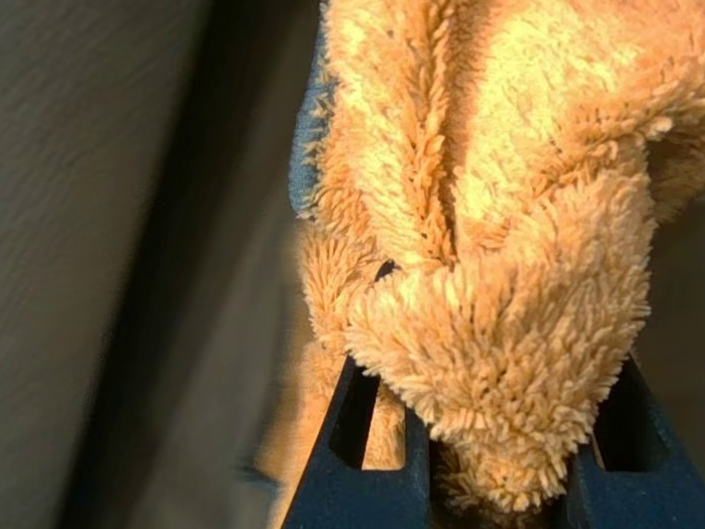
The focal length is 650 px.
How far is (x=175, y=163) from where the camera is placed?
0.642ft

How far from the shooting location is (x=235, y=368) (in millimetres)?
182

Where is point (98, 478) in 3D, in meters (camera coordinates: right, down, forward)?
(-0.090, 0.076, 0.239)

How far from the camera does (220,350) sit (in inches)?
7.34

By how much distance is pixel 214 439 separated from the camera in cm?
18.8

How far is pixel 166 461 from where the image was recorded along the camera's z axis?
206 mm

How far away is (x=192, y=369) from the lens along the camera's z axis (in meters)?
0.196

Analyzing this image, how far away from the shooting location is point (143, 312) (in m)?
0.214

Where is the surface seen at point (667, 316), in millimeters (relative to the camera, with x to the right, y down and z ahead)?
(56, 9, 110)

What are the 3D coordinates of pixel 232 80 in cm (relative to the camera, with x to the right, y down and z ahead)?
(-3.2, -5.0, 18.4)

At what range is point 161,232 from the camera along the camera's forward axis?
0.205 metres

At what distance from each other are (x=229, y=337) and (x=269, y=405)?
0.081 feet

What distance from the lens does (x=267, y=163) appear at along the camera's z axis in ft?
0.577

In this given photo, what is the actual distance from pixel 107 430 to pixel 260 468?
87 mm

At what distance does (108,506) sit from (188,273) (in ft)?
0.315

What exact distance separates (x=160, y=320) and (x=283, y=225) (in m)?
0.062
